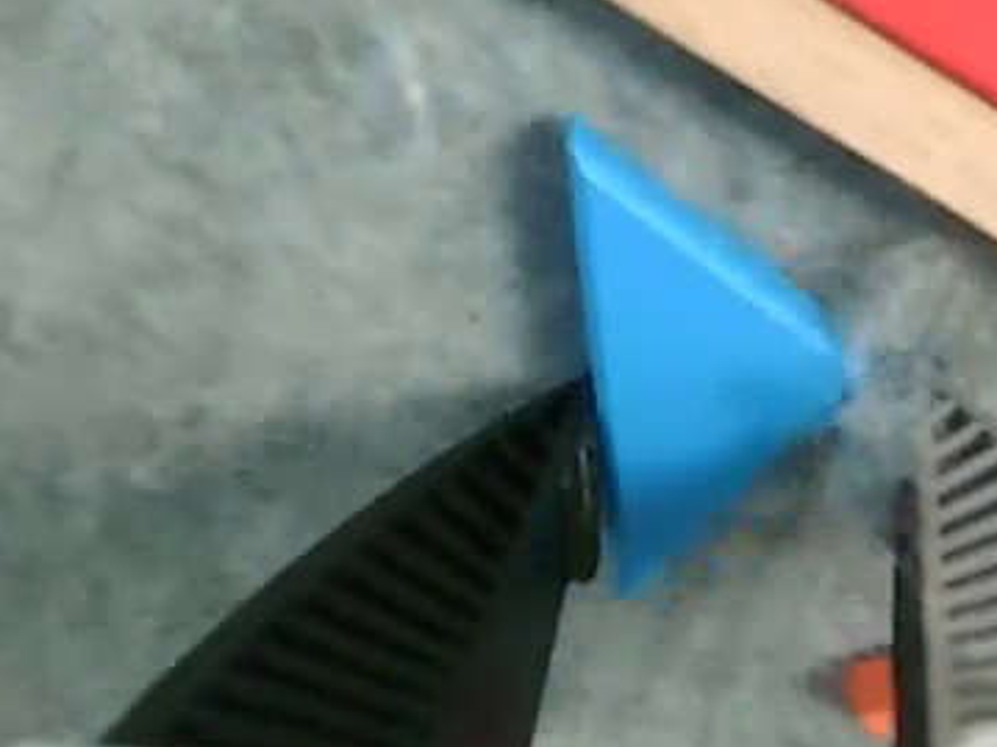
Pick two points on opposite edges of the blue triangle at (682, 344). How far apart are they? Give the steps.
Physical size ~ 2.1 cm
Edge pixels: (589, 357), (828, 326)
Apparent size = sqrt((828 - 589)**2 + (357 - 326)**2) = 241 px
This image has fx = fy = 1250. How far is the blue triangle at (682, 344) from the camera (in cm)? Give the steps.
Distance = focal length * physical size / apparent size = 1250 * 2.1 / 241 = 10.9 cm
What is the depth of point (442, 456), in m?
0.107
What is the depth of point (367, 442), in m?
0.119
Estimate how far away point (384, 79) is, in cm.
10.2
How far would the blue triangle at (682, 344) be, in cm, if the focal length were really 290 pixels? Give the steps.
Distance = focal length * physical size / apparent size = 290 * 2.1 / 241 = 2.5 cm
